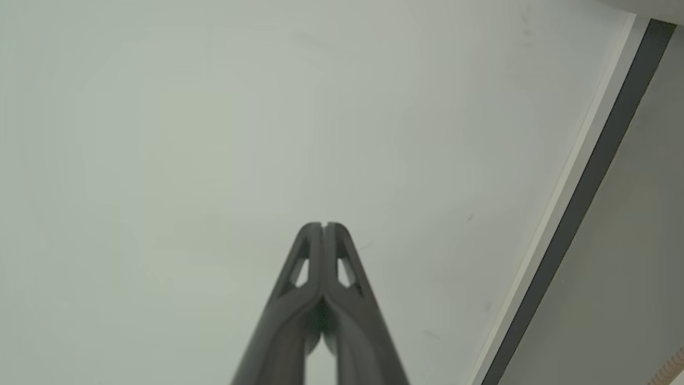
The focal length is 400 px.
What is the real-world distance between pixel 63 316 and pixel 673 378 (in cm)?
87.5

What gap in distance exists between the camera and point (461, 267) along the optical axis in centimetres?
71.3

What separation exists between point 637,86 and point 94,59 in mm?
726

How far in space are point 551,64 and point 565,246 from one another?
1.064 ft

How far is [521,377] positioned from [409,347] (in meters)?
0.24

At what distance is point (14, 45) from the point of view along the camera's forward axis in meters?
0.47

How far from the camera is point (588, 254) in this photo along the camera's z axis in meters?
0.66

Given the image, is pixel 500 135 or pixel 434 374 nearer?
pixel 500 135

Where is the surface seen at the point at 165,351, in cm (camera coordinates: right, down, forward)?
(-34.7, 31.0, 75.5)

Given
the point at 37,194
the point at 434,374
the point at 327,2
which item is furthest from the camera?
the point at 434,374

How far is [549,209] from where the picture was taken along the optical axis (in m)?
0.66

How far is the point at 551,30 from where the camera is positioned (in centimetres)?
52.5

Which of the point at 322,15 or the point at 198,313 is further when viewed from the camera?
the point at 198,313

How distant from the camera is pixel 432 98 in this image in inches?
21.82

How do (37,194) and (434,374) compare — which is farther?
(434,374)

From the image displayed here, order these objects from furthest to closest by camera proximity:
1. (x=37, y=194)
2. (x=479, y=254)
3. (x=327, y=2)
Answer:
(x=479, y=254) > (x=37, y=194) > (x=327, y=2)

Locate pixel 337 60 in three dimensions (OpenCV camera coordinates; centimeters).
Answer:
(-0.7, -16.9, 51.7)

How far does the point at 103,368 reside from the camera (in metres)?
0.76

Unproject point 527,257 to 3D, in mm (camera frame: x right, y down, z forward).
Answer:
(324, 114, 709)

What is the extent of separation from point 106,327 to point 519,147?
77.5 cm

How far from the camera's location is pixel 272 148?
0.57 meters

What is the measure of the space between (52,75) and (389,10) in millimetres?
429

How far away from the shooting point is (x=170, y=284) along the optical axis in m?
0.67
